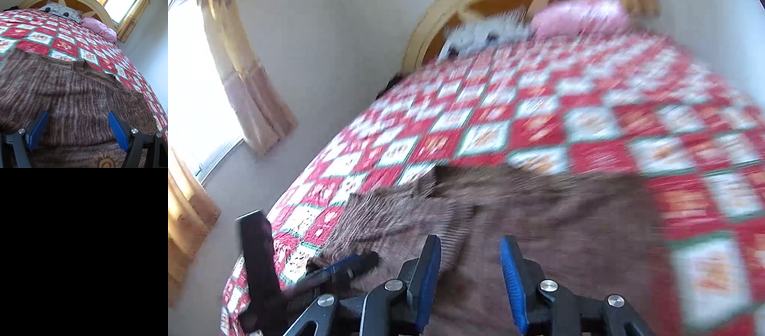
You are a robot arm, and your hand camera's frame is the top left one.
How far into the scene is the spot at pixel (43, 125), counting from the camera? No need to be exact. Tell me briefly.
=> The camera is separated from the spot at pixel (43, 125) by 8 centimeters.
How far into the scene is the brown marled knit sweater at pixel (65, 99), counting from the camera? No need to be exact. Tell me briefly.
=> The camera is separated from the brown marled knit sweater at pixel (65, 99) by 15 centimeters.
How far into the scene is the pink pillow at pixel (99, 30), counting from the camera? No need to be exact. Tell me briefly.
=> The camera is separated from the pink pillow at pixel (99, 30) by 112 centimeters.
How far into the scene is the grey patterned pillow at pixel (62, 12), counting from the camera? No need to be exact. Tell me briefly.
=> The camera is separated from the grey patterned pillow at pixel (62, 12) by 96 centimeters.
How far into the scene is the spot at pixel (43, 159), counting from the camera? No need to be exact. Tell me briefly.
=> The camera is separated from the spot at pixel (43, 159) by 7 centimeters.
